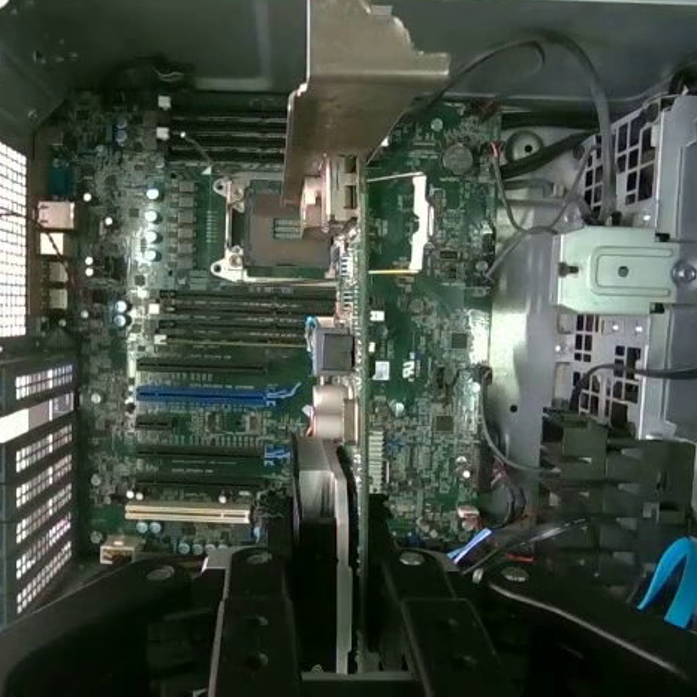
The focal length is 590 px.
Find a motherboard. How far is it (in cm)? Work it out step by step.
Position in the image: (223, 316)
Endpoints: (70, 327), (487, 331)
Size in pixels = √((487 - 70)² + (331 - 327)²) = 417 px
True size ≈ 29.0 cm
Distance from the camera = focal length × true size / size in pixels = 590 × 29.0 / 417 = 41.0 cm
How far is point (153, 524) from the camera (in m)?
0.410
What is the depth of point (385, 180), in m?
0.401
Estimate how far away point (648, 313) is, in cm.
33.0
